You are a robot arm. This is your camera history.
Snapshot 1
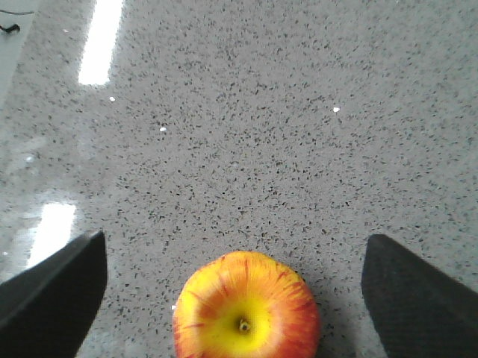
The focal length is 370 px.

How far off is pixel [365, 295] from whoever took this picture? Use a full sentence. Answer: The depth at pixel [365, 295] is 11.1 cm.
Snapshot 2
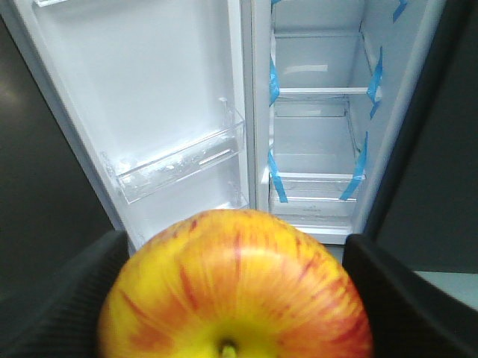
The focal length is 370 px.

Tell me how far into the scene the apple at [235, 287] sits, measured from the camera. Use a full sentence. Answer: The depth of the apple at [235, 287] is 8.5 cm.
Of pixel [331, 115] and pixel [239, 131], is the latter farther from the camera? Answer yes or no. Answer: No
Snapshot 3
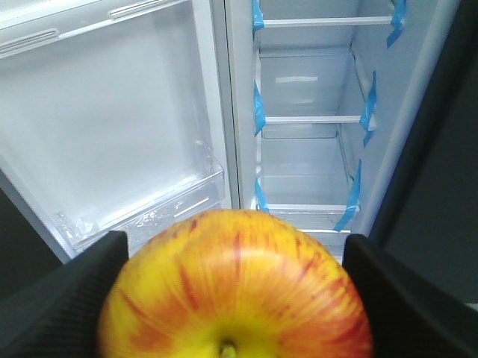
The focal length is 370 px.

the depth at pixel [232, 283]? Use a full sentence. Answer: From where the picture was taken, pixel [232, 283] is about 8.6 cm away.
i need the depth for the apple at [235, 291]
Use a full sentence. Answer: The z-distance from the camera to the apple at [235, 291] is 8.6 cm.
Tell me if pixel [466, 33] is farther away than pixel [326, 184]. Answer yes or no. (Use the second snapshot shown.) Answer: No
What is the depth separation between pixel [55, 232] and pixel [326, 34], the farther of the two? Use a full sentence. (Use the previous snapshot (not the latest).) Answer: The difference in camera distance, pixel [326, 34] minus pixel [55, 232], is 50.2 cm.
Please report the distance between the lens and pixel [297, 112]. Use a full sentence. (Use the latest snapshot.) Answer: Pixel [297, 112] has a depth from the camera of 131.5 cm.
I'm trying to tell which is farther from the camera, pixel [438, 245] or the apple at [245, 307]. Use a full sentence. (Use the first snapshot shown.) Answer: Of pixel [438, 245] and the apple at [245, 307], the one farther from the camera is pixel [438, 245].
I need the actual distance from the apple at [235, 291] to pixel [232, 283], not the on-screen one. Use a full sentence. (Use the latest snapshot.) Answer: The distance separating the apple at [235, 291] and pixel [232, 283] is roughly 0.2 cm.
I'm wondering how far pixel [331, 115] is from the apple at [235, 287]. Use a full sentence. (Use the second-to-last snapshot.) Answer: distance from the apple at [235, 287] to pixel [331, 115] is roughly 134.8 cm
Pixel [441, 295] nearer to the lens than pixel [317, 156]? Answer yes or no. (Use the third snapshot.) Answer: Yes
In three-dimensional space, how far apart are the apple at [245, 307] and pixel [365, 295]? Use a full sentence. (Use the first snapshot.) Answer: Between the apple at [245, 307] and pixel [365, 295], the distance is 7.1 cm.
